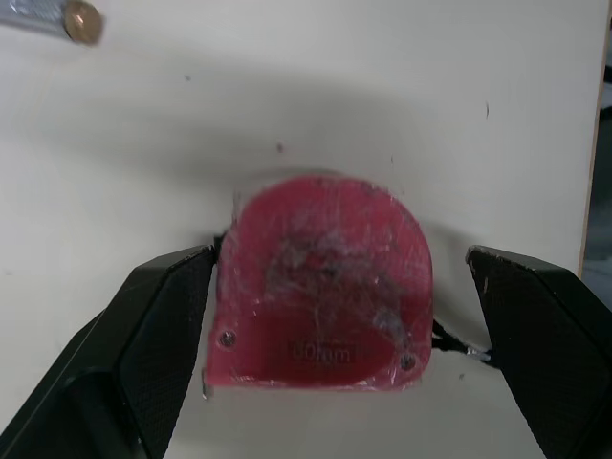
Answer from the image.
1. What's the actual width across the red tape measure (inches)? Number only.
2.1
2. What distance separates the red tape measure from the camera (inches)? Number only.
3.5
